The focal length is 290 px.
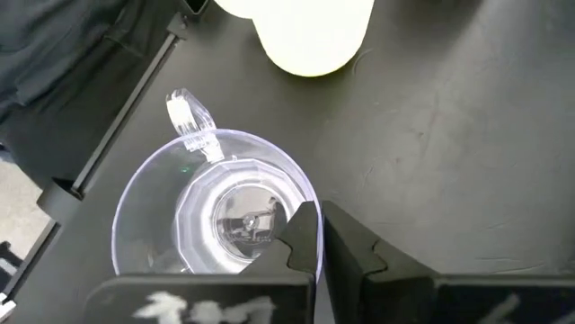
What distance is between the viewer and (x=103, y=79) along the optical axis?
50.6 centimetres

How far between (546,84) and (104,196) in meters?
0.368

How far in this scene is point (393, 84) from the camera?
234 mm

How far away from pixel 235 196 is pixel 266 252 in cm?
8.7

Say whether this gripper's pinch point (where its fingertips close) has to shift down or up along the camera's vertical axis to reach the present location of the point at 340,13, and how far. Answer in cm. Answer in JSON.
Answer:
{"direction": "up", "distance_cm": 10.4}

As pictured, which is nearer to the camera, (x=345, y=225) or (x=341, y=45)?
(x=345, y=225)

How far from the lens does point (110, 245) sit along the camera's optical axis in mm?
240

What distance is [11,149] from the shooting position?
0.549m

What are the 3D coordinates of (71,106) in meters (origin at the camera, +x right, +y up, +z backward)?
(-0.381, 0.098, -0.502)

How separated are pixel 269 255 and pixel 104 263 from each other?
0.235 meters

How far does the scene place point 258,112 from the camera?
0.243 meters

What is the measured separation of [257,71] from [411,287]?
9.32 inches

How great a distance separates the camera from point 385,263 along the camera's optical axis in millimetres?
60

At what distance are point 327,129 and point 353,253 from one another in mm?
177

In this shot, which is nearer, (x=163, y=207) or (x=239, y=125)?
(x=163, y=207)

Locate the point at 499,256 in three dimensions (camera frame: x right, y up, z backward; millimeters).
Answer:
(148, -66, -202)

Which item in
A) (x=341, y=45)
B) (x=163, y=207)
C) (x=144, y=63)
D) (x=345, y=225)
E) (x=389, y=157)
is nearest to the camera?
(x=345, y=225)

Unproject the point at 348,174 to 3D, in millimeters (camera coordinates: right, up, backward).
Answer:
(46, -9, -225)

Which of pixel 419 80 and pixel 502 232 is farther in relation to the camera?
pixel 419 80

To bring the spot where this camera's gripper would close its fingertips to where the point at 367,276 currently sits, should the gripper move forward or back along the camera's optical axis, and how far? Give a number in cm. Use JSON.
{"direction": "back", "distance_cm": 5.4}

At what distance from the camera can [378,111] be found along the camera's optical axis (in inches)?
9.10

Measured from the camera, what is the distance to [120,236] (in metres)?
0.116

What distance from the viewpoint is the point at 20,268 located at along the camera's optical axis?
0.250 meters

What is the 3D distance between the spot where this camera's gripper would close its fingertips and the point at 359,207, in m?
0.120

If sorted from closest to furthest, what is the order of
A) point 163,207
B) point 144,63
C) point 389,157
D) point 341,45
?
point 163,207
point 341,45
point 389,157
point 144,63

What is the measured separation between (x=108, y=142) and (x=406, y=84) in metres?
0.263

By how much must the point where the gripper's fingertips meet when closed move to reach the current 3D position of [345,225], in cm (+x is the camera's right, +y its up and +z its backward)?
(0.5, 0.1, 2.9)
